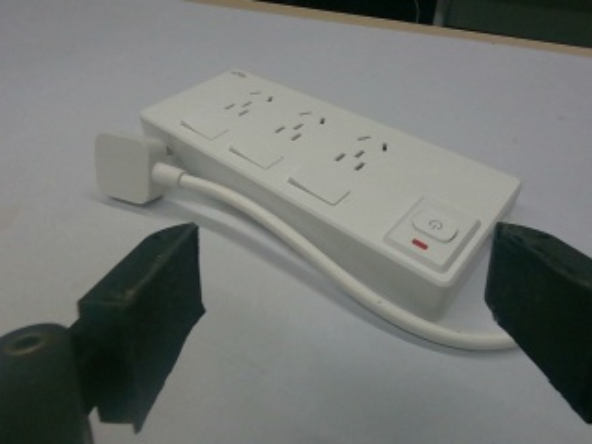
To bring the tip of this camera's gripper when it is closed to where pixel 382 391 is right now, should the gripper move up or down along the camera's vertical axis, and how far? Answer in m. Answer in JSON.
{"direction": "down", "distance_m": 0.057}

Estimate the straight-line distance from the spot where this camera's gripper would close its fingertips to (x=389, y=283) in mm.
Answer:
69

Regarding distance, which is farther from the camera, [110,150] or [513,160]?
[513,160]

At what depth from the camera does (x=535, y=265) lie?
79 millimetres

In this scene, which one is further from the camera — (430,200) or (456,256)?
(430,200)

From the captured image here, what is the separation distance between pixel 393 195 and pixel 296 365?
0.295 feet

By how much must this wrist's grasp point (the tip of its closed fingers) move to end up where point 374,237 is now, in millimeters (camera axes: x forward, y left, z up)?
(59, -22, 0)

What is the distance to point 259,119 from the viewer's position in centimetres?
24.7

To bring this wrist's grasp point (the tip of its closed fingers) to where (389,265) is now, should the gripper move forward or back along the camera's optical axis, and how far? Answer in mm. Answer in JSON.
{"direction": "forward", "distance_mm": 54}

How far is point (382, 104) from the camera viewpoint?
1.022 feet

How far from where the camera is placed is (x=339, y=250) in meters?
0.182

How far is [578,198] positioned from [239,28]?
0.366 m

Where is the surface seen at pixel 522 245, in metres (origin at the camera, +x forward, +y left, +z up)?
(0.084, -0.048, -0.005)

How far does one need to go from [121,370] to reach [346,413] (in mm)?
103

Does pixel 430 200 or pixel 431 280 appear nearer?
pixel 431 280

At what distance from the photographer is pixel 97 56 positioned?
388 mm

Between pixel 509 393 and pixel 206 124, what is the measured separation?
206mm

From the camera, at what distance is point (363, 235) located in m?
0.172

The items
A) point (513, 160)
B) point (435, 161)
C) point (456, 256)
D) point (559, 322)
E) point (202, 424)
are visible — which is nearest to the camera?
point (559, 322)

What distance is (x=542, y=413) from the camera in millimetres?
143

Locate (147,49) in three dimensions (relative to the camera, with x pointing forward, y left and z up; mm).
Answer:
(400, 147, 171)

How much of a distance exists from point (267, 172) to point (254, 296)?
64mm

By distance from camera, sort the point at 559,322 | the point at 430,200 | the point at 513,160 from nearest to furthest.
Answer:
the point at 559,322 → the point at 430,200 → the point at 513,160

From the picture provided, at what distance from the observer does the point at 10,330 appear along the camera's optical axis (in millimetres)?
173

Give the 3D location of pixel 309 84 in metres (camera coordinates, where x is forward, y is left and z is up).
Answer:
(0.337, -0.012, 0.116)

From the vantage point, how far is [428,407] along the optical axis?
0.477ft

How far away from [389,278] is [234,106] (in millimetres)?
155
